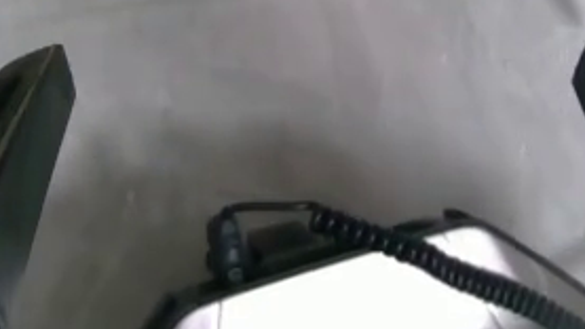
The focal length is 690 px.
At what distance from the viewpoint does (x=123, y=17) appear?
680 mm

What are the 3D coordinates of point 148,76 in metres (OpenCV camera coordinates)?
(-0.146, -0.089, 0.691)

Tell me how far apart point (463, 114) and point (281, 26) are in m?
0.234

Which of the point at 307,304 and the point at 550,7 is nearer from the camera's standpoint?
the point at 307,304

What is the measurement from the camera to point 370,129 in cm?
76.1

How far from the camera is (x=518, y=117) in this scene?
0.808 metres

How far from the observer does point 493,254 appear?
0.537 metres

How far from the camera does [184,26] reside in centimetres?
69.9

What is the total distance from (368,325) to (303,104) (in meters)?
0.288

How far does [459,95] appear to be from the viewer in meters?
0.788

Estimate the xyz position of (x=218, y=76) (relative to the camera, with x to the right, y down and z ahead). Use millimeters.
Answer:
(-78, -92, 711)

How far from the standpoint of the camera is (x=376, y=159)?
764 mm

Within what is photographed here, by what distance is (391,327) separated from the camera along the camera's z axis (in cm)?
52.8

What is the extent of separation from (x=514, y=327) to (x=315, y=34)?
0.358m

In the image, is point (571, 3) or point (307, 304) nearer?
point (307, 304)

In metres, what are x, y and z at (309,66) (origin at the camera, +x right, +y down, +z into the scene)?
(0.017, -0.107, 0.739)

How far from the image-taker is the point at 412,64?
2.531ft

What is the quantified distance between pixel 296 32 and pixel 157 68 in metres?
0.154

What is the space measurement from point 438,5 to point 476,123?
143 millimetres

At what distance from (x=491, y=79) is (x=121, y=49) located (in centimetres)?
41.9
